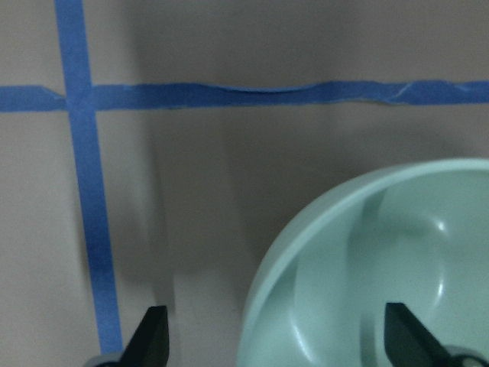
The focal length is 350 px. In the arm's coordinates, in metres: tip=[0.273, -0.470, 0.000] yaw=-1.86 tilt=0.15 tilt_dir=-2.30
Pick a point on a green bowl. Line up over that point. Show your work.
Green bowl: pixel (399, 233)
Spot straight below the gripper: (274, 312)
Offset right in the picture ≈ 0.058 m
Offset up in the picture ≈ 0.034 m
Picture right, in the arm's axes = (cos(yaw), sin(yaw)) = (cos(-1.86), sin(-1.86)) = (-0.285, -0.958)
Picture up, in the arm's axes = (-sin(yaw), cos(yaw)) = (0.958, -0.285)
Move = offset right * picture right + offset up * picture up = 0.058 * (-0.285, -0.958) + 0.034 * (0.958, -0.285) = (0.016, -0.065) m
Target = tip + move = (0.273, -0.470) + (0.016, -0.065) = (0.289, -0.535) m
Length of the move = sqrt(0.016^2 + (-0.065)^2) = 0.067 m
Lined up already (within 0.02 m)? 0.067 >= 0.02, so no
